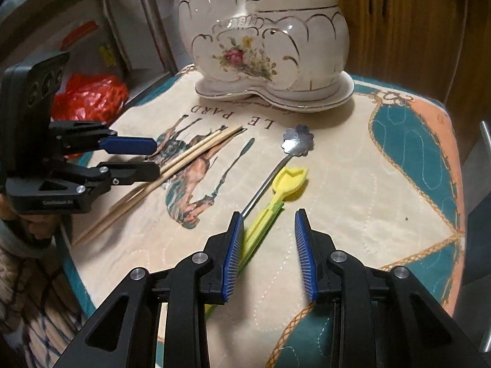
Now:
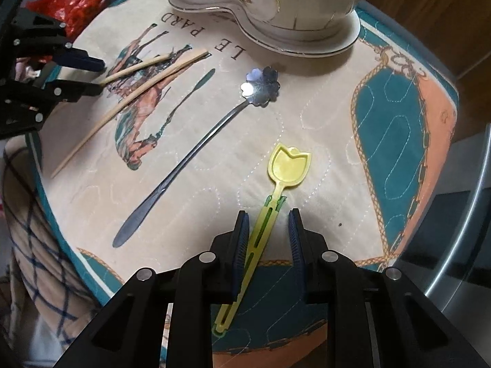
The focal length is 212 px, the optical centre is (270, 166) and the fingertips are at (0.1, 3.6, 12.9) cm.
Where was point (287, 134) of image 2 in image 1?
[331, 169]
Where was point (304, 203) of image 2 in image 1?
[369, 212]
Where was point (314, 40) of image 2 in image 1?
[326, 97]
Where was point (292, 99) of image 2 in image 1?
[326, 144]
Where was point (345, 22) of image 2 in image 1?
[341, 80]
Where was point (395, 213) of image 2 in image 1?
[443, 197]
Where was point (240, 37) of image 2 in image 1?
[266, 113]
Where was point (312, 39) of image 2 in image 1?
[324, 96]
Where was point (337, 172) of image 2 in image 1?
[384, 183]
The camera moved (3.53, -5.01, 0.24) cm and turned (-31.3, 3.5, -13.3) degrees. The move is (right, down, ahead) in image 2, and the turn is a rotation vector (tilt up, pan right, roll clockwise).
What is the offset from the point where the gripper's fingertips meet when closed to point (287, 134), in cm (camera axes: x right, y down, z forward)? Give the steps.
Same point in image 1: (331, 169)
Lens distortion: small
Without the rotation = (331, 169) rotated by (31.3, -3.5, 13.3) degrees = (336, 59)
Disparity in y = 59 − 134 = -75 px
Pixels from centre = 59 − 166 = -107 px
Depth = (focal length × move down − pixels from centre × move ahead) ÷ disparity = (212 × (-5.01) − (-107) × 0.24) ÷ (-75) = (-1062.12 − (-25.68)) ÷ (-75) = -1036.44 ÷ (-75) = 13.8 cm
Right of the camera = (x − centre x) × depth ÷ focal length = (287 − 270) × 13.8 ÷ 212 = 1.1 cm
Down from the camera = (y − centre y) × depth ÷ focal length = (134 − 166) × 13.8 ÷ 212 = -2.1 cm
Offset = (right, down, depth) − fingertips = (1.1, -2.1, 13.8) − (0.1, 3.6, 12.9) = (1.0, -5.7, 0.9) cm
Between the fingers? no
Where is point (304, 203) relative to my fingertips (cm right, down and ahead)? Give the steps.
Same point in image 1: (369, 212)
Lens distortion: too large to triangulate
Depth by eye ≈ 13.0 cm
Right of the camera = (x − centre x) × depth ÷ focal length = (304 − 270) × 13.0 ÷ 212 = 2.1 cm
Down from the camera = (y − centre y) × depth ÷ focal length = (203 − 166) × 13.0 ÷ 212 = 2.3 cm
Offset = (right, down, depth) − fingertips = (2.1, 2.3, 13.0) − (0.1, 3.6, 12.9) = (2.0, -1.3, 0.1) cm
Between the fingers? maybe
